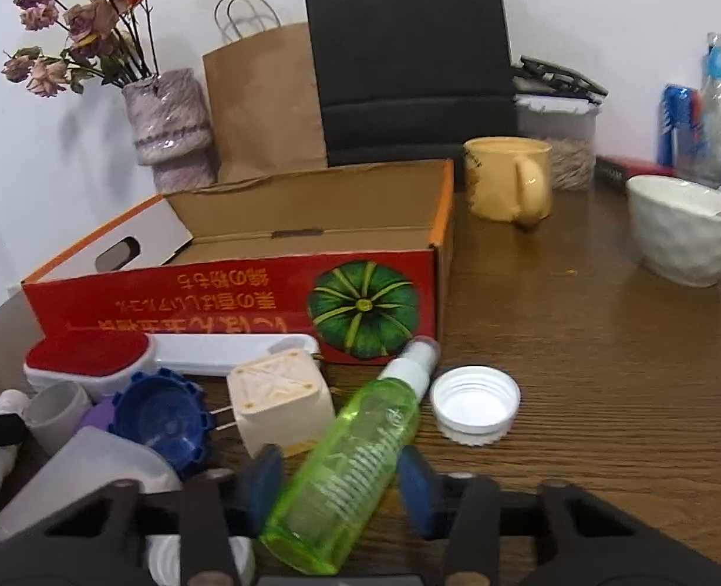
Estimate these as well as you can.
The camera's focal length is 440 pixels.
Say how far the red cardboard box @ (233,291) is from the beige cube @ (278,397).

It comes to 81 mm.

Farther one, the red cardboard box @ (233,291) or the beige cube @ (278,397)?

The red cardboard box, it's more distant.

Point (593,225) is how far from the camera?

That's 414 mm.

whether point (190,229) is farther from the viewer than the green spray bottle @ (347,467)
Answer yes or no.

yes

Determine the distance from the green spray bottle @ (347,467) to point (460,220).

My estimate is 348 mm.

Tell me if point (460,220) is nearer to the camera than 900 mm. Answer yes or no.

yes

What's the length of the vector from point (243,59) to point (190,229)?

Best guess: 310 mm.

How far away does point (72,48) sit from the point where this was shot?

Depth: 472 mm.

